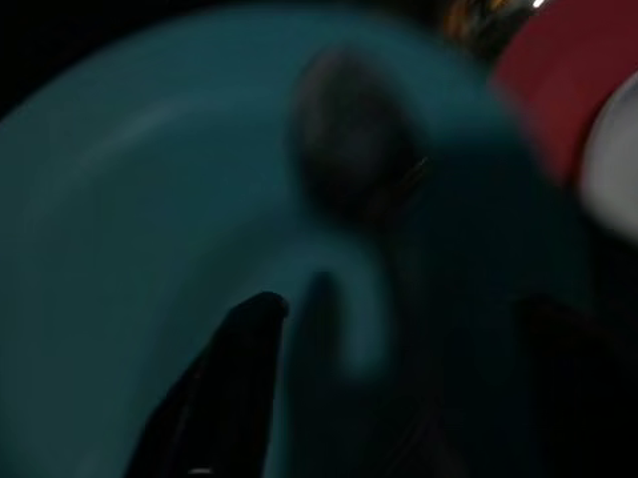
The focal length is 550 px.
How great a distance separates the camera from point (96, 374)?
0.521 ft

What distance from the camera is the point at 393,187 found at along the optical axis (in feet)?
0.553

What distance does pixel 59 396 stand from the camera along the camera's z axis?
0.516ft

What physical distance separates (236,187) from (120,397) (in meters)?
0.075

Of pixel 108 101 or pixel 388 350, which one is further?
pixel 108 101

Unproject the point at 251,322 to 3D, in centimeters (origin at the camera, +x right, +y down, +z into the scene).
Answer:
(-1.2, 1.5, 9.5)

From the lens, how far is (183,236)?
180 millimetres

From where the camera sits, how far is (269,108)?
0.191 m

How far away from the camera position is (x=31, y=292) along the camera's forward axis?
174 millimetres

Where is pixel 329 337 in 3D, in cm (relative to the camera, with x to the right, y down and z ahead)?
(0.3, 2.8, 15.6)

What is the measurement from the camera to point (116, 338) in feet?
0.538

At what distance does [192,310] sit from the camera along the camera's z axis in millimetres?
166

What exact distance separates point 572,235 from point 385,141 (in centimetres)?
6.4

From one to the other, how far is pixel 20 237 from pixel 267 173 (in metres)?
0.083

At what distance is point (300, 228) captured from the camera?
17.5 cm

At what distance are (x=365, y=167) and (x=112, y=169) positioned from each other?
88 mm

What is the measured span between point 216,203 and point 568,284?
113 mm

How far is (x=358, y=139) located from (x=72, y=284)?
0.101m

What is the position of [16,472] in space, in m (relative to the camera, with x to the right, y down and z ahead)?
(-0.081, 0.062, 0.149)
